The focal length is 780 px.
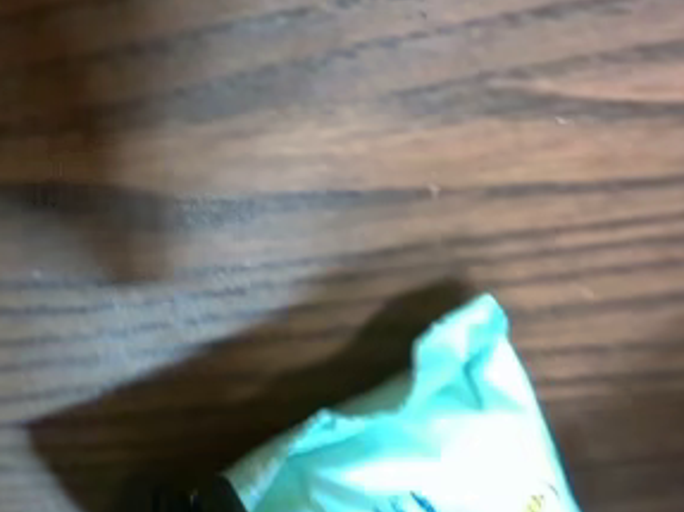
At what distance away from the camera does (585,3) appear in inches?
4.31

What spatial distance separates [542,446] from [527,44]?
61 mm

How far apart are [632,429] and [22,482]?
4.22 inches

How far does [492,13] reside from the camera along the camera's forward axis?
0.107 meters

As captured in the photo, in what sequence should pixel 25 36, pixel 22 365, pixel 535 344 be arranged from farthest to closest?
pixel 535 344, pixel 22 365, pixel 25 36

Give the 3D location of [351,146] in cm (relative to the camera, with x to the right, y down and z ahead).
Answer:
(0.1, -1.5, 11.0)

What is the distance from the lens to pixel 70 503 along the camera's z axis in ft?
0.416

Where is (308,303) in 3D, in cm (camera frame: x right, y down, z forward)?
(-0.5, 0.7, 12.0)

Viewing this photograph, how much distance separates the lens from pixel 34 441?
119 mm

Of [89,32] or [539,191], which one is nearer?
[89,32]

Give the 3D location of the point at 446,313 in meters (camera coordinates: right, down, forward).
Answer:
(0.016, 0.009, 0.128)

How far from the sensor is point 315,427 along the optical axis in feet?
0.388

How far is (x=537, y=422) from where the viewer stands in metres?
0.129

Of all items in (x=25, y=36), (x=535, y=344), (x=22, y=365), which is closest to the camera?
(x=25, y=36)

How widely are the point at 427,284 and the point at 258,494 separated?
0.041 m

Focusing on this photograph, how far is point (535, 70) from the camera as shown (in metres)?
0.112

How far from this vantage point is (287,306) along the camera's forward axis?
0.119 meters

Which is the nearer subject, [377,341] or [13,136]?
[13,136]

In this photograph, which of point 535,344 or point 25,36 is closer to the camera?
point 25,36

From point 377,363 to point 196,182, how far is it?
0.044m

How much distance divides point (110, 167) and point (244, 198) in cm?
1.9

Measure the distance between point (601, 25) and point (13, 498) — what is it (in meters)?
0.115

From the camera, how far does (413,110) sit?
0.361 feet
